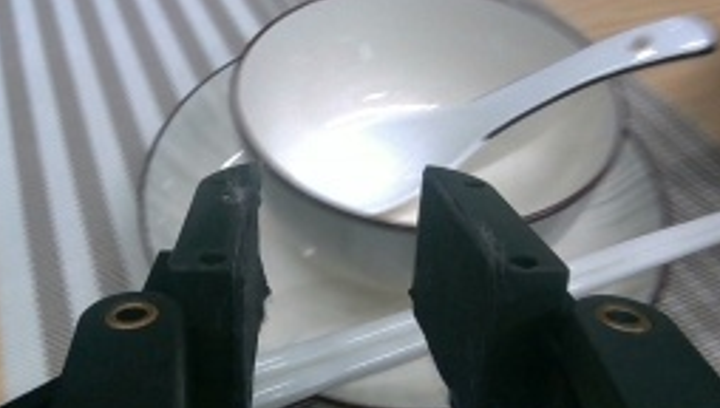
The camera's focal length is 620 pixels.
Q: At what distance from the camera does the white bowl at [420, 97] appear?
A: ~0.240 meters
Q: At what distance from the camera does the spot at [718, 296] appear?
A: ~0.235 meters
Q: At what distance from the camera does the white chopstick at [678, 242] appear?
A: ~0.202 meters
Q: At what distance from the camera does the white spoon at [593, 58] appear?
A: ~0.194 meters
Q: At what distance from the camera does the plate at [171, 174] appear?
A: ~0.225 meters
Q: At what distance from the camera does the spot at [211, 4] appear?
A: ~0.341 meters
